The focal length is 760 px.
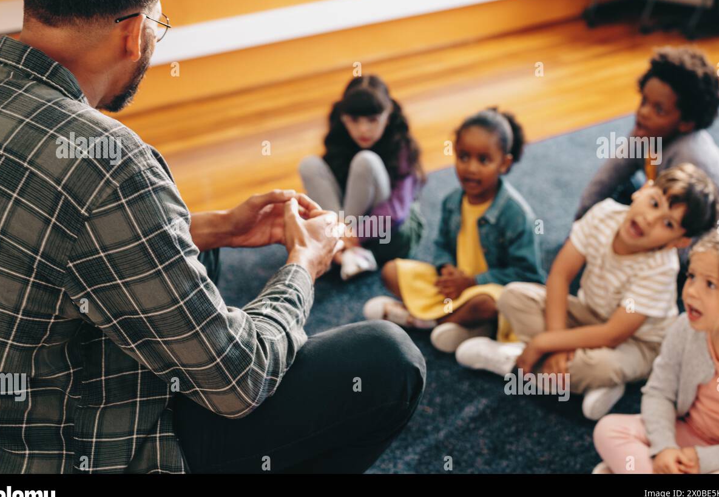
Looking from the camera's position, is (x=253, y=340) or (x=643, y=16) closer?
(x=253, y=340)

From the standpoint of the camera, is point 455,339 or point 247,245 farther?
point 455,339

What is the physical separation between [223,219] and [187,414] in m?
0.44

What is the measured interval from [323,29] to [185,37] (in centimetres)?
69

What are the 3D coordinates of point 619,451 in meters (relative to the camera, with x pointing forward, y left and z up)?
(1.37, -0.46, -0.36)

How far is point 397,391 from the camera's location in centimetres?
108

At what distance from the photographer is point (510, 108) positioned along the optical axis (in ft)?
11.1

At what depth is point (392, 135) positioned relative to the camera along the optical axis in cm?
224

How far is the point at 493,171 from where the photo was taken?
1.89 m

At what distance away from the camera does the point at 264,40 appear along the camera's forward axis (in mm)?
3519

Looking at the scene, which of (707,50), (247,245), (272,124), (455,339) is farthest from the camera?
(707,50)

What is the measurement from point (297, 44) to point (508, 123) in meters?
2.07

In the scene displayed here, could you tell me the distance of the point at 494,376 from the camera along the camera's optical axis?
5.67 feet

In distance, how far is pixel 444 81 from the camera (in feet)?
12.3

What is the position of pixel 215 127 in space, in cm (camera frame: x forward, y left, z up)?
(328, 62, 52)

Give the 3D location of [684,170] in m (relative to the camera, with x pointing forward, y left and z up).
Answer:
(1.56, -0.66, 0.16)

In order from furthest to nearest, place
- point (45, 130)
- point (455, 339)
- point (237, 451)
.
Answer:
point (455, 339) > point (237, 451) > point (45, 130)

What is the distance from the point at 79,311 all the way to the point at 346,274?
1.24 m

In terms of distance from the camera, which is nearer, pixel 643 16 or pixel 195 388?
pixel 195 388

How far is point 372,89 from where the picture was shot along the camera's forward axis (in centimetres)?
217

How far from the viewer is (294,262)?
3.74 feet

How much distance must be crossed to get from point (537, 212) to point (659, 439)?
117 cm

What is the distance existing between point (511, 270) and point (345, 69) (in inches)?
89.5
